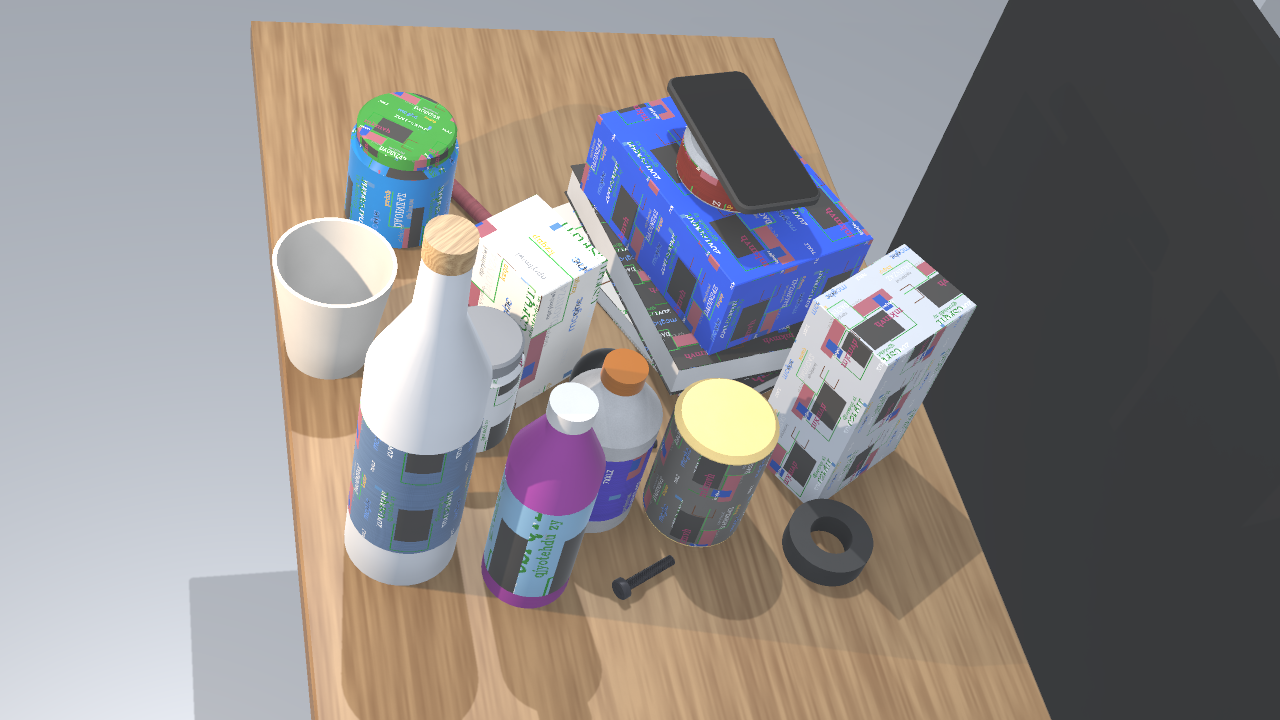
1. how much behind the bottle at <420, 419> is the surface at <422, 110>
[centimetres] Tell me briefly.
My estimate is 29 centimetres.
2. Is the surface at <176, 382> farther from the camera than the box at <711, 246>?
yes
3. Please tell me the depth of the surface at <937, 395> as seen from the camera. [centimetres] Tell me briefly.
The depth is 172 centimetres.
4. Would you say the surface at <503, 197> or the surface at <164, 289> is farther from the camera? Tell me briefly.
The surface at <164, 289>.
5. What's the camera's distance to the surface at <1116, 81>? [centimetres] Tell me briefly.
138 centimetres.
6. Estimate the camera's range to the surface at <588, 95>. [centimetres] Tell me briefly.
I'd say 139 centimetres.
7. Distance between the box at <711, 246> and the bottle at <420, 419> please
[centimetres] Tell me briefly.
Looks like 31 centimetres.
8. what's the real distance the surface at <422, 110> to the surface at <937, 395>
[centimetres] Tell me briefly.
Close to 77 centimetres.
